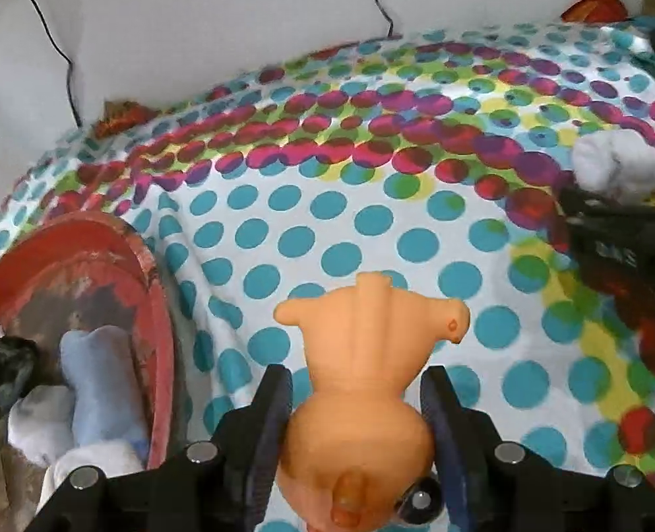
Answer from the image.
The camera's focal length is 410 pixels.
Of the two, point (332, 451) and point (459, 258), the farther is point (459, 258).
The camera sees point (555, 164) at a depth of 24.1 cm.
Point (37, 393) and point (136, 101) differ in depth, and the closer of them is point (37, 393).
